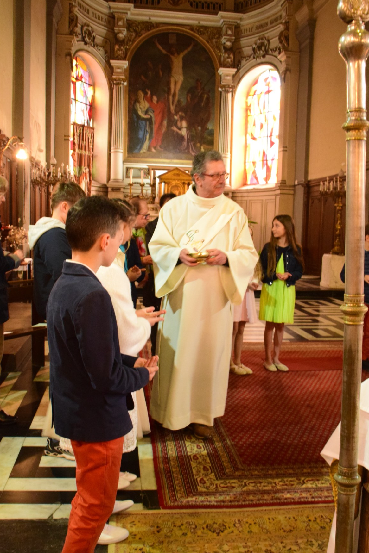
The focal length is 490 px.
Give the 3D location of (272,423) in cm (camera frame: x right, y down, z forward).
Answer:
(62, 105, 347)

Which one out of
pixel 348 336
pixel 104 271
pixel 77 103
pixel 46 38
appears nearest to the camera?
pixel 348 336

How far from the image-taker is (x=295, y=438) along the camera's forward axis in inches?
127

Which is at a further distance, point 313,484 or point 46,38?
point 46,38

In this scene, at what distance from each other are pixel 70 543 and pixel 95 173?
47.7ft

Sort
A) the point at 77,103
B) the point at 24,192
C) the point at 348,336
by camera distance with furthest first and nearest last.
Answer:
the point at 77,103 → the point at 24,192 → the point at 348,336

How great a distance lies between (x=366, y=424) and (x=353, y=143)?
0.83 metres

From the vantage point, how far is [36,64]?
1020 centimetres

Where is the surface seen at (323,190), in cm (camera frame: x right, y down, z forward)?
(317, -196, 1119)

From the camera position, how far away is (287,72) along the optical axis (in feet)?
45.6

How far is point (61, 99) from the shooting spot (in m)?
12.9

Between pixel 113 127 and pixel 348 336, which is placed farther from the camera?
pixel 113 127

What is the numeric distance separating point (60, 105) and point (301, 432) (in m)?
11.7

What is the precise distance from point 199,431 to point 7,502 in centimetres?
128

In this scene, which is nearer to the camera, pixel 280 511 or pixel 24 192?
pixel 280 511

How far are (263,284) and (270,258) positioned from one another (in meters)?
0.28

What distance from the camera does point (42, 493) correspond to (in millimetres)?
2463

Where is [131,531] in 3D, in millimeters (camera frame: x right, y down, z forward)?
(-232, 1130, 2152)

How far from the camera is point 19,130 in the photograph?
8.39 m

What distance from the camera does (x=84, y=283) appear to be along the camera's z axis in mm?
1553

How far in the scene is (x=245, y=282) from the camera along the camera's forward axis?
3.15 meters

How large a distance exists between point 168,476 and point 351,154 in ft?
6.75

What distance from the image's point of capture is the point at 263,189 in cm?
1478
